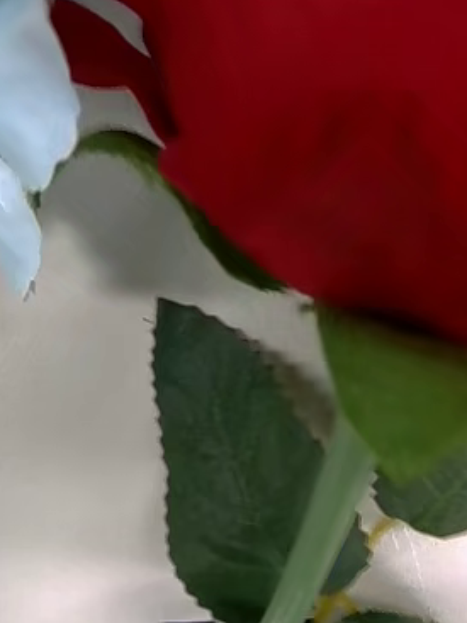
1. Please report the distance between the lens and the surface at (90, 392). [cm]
about 11.1 cm
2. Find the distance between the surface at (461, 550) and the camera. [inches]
about 4.6 in
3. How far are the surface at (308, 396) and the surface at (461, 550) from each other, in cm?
about 4.4 cm
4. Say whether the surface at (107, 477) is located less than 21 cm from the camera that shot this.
yes
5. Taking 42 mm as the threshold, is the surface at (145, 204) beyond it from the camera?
yes
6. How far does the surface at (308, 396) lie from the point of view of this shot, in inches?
about 4.0 in
